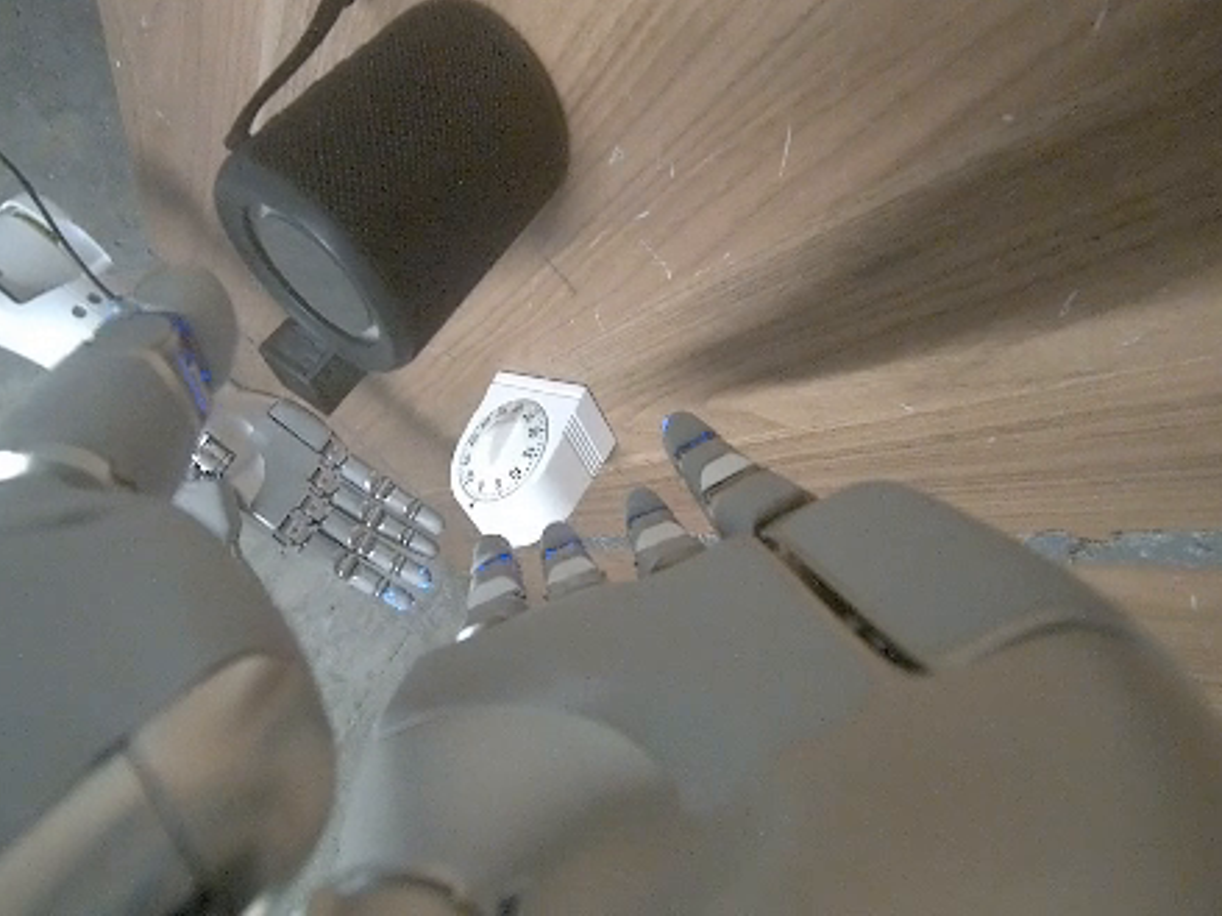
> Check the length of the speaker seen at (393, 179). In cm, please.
12.1 cm
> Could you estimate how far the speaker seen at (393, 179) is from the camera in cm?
19.2 cm
